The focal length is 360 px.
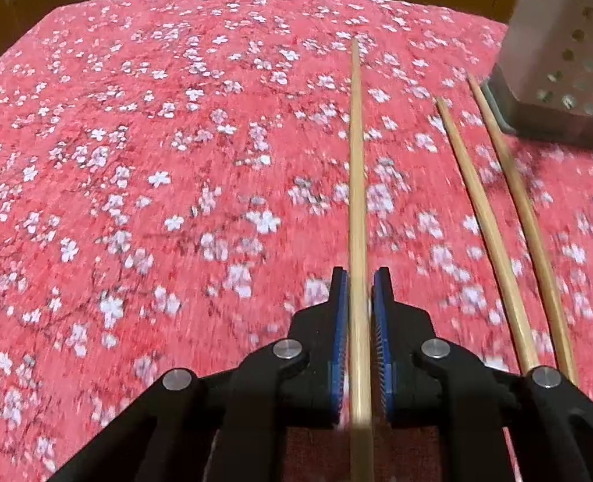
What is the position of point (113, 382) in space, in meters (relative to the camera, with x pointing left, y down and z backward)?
(0.068, 0.053, -0.112)

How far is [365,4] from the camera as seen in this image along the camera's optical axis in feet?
0.860

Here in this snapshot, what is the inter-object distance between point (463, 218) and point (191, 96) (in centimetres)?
16.1

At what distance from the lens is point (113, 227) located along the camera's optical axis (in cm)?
14.6

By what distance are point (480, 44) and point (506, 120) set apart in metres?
0.109

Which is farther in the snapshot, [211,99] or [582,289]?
[211,99]

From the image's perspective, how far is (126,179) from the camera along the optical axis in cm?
16.0

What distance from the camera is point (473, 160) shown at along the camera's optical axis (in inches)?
6.56

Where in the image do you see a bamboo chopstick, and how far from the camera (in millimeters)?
(356,161), 163 millimeters

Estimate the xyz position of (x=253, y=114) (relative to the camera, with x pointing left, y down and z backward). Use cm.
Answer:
(2.4, -6.6, -18.3)

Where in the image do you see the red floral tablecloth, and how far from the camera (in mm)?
(129, 161), 166 mm

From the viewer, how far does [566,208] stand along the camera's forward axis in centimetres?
14.8

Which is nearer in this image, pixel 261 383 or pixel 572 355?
pixel 261 383

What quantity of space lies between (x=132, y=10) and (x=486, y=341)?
0.370 metres

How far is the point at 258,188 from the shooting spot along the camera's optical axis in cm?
15.6

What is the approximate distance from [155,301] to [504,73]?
22.0 centimetres

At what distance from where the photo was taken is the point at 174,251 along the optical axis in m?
0.140

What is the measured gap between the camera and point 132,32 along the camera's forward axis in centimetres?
23.9
